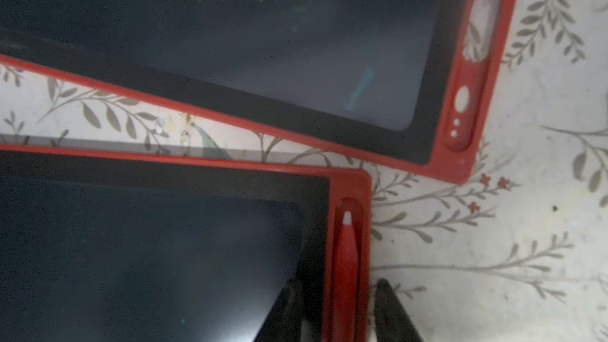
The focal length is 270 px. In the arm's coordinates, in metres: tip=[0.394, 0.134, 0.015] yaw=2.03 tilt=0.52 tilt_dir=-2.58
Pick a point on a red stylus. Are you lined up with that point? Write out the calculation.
Red stylus: pixel (346, 247)
Going straight down, the gripper lands at: (342, 295)
Gap right in the picture ≈ 0.002 m
Gap up in the picture ≈ 0.017 m
Picture right, in the arm's axes = (cos(yaw), sin(yaw)) = (cos(2.03), sin(2.03)) = (-0.443, 0.896)
Picture up, in the arm's axes = (-sin(yaw), cos(yaw)) = (-0.896, -0.443)
Move = gap right · picture right + gap up · picture up = 0.002 · (-0.443, 0.896) + 0.017 · (-0.896, -0.443) = (-0.016, -0.006) m
Goal = tip + move = (0.394, 0.134) + (-0.016, -0.006) = (0.378, 0.128) m
Distance to move = √((-0.016)² + (-0.006)²) = 0.017 m
Lined up (within 0.02 m)? 0.017 < 0.02, so yes
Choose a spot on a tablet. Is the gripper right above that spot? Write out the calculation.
Tablet: pixel (136, 258)
Going straight down, the gripper lands at: (342, 295)
Gap right in the picture ≈ -0.076 m
Gap up in the picture ≈ 0.010 m
Picture right, in the arm's axes = (cos(yaw), sin(yaw)) = (cos(2.03), sin(2.03)) = (-0.443, 0.896)
Picture up, in the arm's axes = (-sin(yaw), cos(yaw)) = (-0.896, -0.443)
Move = gap right · picture right + gap up · picture up = -0.076 · (-0.443, 0.896) + 0.010 · (-0.896, -0.443) = (0.025, -0.073) m
Goal = tip + move = (0.394, 0.134) + (0.025, -0.073) = (0.419, 0.061) m
Distance to move = √(0.025² + (-0.073)²) = 0.077 m
Lined up (within 0.02 m)? 0.077 ≥ 0.02, so no
